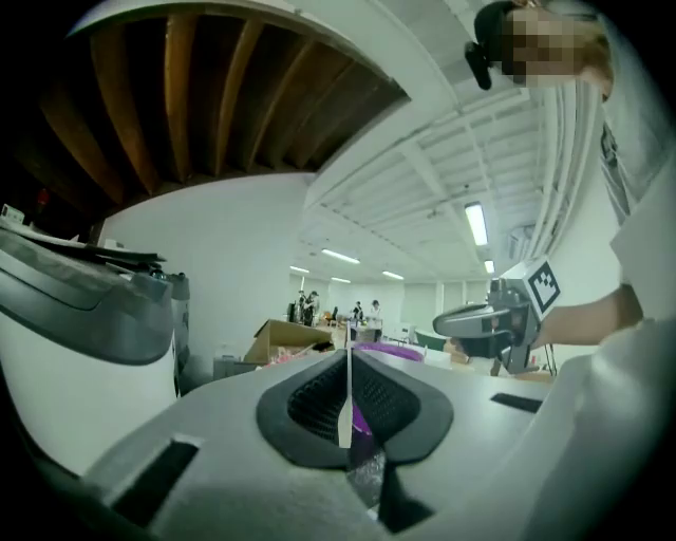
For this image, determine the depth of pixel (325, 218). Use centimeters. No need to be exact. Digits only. 278
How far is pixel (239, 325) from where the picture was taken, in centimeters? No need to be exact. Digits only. 117
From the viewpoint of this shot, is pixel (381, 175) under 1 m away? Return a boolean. False
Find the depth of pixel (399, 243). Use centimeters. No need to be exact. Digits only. 354
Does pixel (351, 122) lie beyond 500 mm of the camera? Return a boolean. True
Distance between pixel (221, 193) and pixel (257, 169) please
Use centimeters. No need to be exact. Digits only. 41
